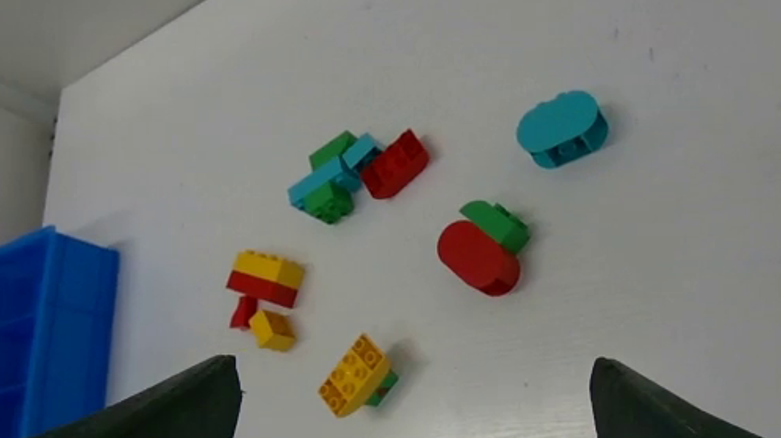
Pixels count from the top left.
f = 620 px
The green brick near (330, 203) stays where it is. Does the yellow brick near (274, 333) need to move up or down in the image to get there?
up
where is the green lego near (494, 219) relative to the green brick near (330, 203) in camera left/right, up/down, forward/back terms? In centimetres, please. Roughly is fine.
14 cm right, then 3 cm down, then 9 cm back
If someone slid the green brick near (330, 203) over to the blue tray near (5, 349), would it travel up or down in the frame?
down
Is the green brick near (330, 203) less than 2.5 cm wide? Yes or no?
no
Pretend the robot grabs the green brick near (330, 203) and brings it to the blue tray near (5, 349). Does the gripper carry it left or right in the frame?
left
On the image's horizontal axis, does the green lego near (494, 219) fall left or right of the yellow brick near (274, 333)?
right
